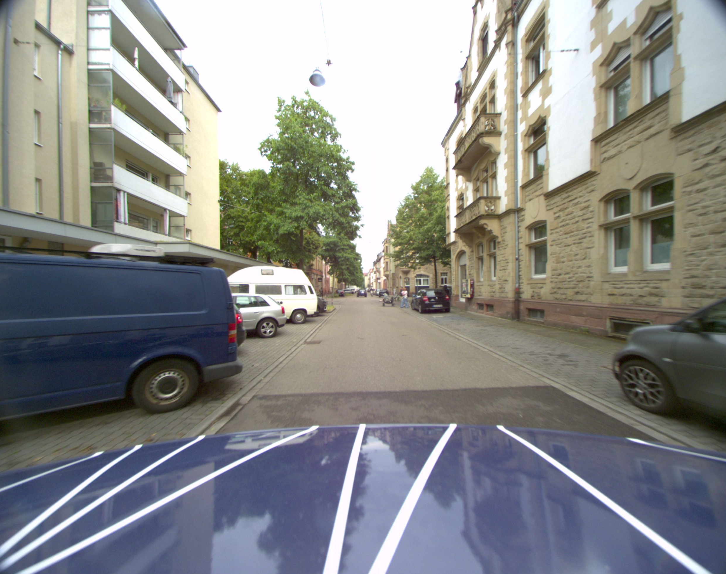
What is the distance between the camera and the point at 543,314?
9.62 m

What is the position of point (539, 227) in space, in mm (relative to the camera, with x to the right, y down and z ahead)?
(6615, -2237, 10074)

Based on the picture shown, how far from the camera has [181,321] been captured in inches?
136

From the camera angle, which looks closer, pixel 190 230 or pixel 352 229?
pixel 352 229

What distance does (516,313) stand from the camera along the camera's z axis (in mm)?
10905

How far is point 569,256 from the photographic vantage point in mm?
8271

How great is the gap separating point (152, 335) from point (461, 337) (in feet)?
25.2

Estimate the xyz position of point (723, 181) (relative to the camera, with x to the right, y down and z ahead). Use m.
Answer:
(6.36, -1.85, 4.75)

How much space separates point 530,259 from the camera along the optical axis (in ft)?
34.2

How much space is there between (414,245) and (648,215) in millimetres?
20177

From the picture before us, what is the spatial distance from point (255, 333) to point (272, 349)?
50.3 inches

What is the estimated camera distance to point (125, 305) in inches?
124

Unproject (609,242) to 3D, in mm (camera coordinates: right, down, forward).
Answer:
(6551, -1181, 7121)

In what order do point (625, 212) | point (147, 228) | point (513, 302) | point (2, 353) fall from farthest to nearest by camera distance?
point (147, 228) → point (513, 302) → point (625, 212) → point (2, 353)

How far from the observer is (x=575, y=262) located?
8046 mm

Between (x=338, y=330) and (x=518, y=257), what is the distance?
788cm

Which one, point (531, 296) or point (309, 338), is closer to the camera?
point (309, 338)

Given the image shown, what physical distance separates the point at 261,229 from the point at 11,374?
16.4 m

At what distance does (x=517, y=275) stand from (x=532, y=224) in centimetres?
202

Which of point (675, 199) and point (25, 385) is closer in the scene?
point (25, 385)

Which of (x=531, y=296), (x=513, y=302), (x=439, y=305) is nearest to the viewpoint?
(x=531, y=296)

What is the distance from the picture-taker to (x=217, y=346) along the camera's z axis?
12.2 feet

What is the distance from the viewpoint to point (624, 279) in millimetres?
6612
